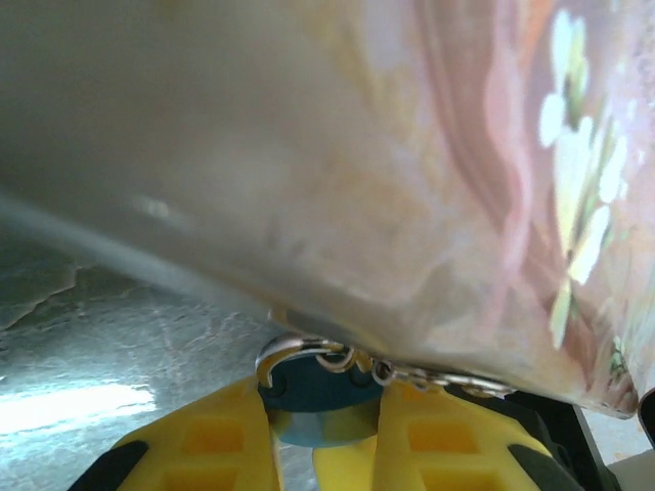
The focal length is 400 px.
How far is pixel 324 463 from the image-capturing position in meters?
0.10

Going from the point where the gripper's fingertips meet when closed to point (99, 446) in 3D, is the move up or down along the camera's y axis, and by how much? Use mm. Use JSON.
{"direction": "down", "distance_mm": 20}

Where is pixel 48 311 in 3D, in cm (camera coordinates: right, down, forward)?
(-6.4, 1.5, 9.3)

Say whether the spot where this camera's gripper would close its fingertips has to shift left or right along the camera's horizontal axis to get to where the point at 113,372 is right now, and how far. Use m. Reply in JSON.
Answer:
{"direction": "left", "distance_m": 0.057}

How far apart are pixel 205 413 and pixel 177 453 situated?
0.01 metres

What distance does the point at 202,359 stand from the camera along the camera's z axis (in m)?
0.13

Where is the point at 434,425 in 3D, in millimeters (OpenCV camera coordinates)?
(20, 32, 71)

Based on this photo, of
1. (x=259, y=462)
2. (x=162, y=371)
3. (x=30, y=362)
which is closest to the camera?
(x=259, y=462)

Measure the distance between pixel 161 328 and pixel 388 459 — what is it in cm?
7.7

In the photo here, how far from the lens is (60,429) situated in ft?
0.33

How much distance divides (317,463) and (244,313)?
0.05m

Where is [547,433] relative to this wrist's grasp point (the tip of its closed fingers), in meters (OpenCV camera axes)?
(0.071, 0.025, 0.034)

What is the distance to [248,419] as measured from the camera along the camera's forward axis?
0.233 ft

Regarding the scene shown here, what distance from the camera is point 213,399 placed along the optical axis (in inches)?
3.07

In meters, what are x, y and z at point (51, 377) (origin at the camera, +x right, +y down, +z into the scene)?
(-0.066, 0.032, 0.096)

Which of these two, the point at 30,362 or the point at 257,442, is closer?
the point at 257,442

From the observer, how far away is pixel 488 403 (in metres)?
0.13

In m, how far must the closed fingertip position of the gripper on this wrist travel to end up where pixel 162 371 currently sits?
0.05

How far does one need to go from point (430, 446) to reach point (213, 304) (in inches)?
3.02

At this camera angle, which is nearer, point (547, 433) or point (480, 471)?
point (480, 471)

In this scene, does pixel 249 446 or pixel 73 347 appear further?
pixel 73 347

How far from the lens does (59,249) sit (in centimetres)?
9.1

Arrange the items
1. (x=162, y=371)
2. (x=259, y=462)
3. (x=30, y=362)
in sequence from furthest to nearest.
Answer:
(x=162, y=371) > (x=30, y=362) > (x=259, y=462)

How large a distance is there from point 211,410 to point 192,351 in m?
0.05

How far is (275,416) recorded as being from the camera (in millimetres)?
71

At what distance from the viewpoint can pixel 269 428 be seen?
0.07m
